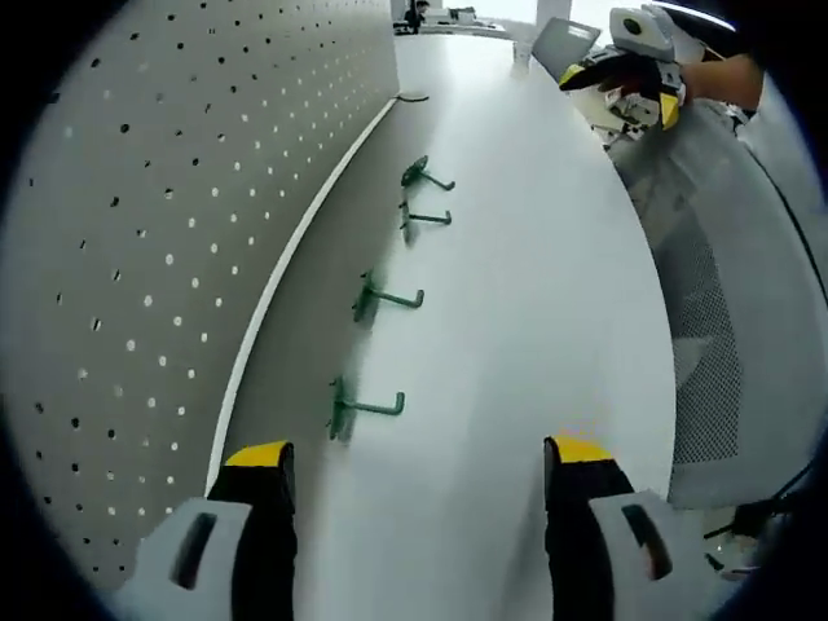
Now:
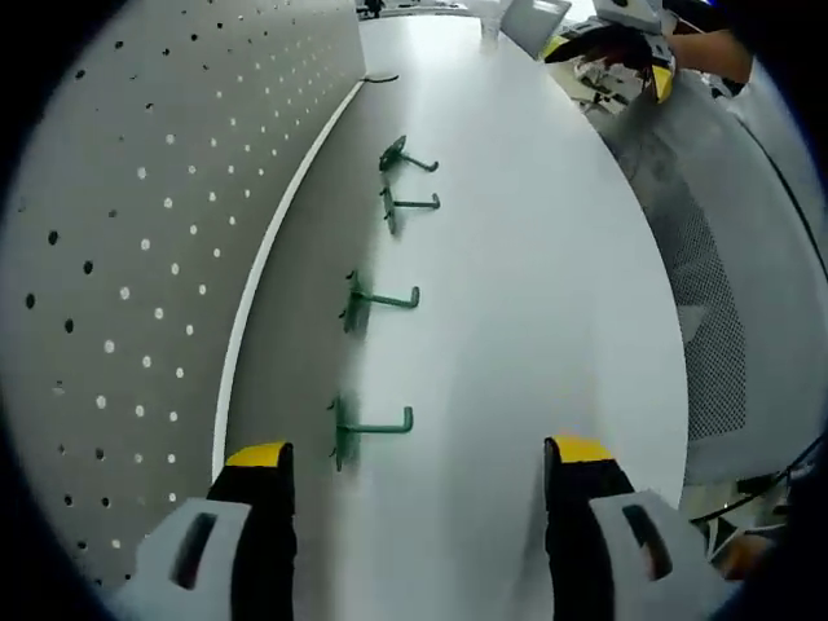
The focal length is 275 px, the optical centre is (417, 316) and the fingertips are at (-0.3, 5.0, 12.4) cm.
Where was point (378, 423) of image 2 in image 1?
[373, 403]
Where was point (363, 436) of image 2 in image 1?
[357, 413]
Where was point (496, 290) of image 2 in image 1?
[495, 298]
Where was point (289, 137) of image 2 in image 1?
[321, 148]
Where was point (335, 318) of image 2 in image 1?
[348, 309]
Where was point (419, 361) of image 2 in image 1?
[417, 354]
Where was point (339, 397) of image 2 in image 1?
[341, 377]
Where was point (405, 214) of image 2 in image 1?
[419, 226]
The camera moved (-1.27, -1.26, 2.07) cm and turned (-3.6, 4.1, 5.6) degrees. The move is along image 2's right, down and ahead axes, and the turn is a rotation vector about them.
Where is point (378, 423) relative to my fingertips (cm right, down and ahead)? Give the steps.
Same point in image 1: (373, 403)
Lens distortion: small
Without the rotation = (373, 403) rotated by (3.6, -4.1, -5.6) degrees = (361, 390)
Shift in y = 390 − 423 = -33 px
Pixels from centre = 390 − 316 = 74 px
Depth = (focal length × move down − pixels from centre × move ahead) / shift = (275 × (-1.26) − 74 × 2.07) / (-33) = (-346.5 − 153.18) / (-33) = -499.68 / (-33) = 15.1 cm
Right of the camera ≈ -2.3 cm
Down from the camera ≈ 6.3 cm
Offset = (right, down, depth) − fingertips = (-2.3, 6.3, 15.1) − (-0.3, 5.0, 12.4) = (-2.0, 1.3, 2.7) cm
Would the fingertips close on that exact spot? no
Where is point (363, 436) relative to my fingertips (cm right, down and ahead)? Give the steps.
Same point in image 1: (357, 413)
Lens distortion: too large to triangulate
Estimated depth ≈ 14.4 cm
Right of the camera ≈ -3.1 cm
Down from the camera ≈ 6.9 cm
Offset = (right, down, depth) − fingertips = (-3.1, 6.9, 14.4) − (-0.3, 5.0, 12.4) = (-2.8, 1.9, 2.0) cm
Would the fingertips close on that exact spot? no
